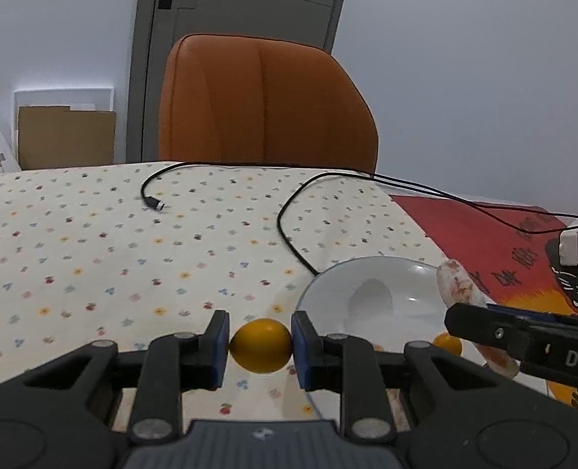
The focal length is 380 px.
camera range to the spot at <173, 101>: 0.463 metres
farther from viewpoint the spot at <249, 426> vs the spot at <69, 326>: the spot at <69, 326>
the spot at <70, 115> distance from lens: 1.286 metres
